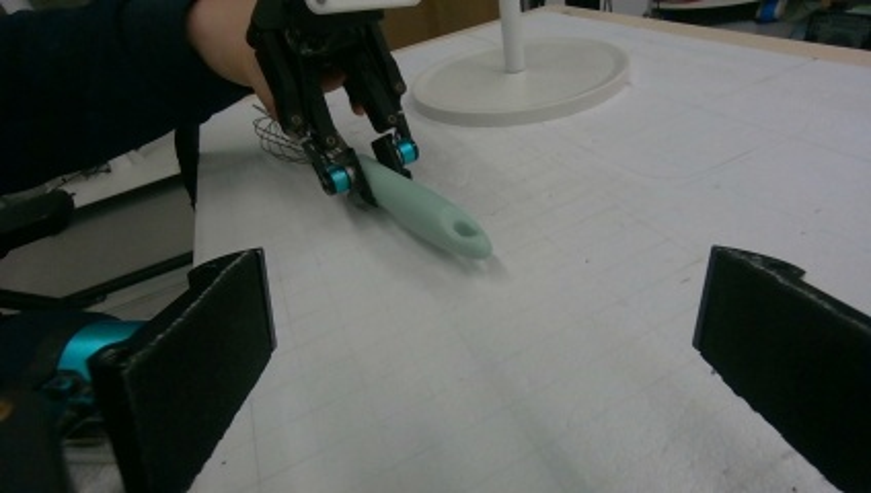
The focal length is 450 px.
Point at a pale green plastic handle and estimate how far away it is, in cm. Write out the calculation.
Pixel: (428, 214)
Opposite edges: (409, 230), (432, 192)
Apparent size = √((432 − 409)² + (230 − 192)²) = 44 px
True size ≈ 2.5 cm
Depth = focal length × true size / apparent size = 450 × 2.5 / 44 = 25.6 cm
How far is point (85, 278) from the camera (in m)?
1.49
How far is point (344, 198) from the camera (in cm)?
32.1
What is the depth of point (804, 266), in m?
0.19
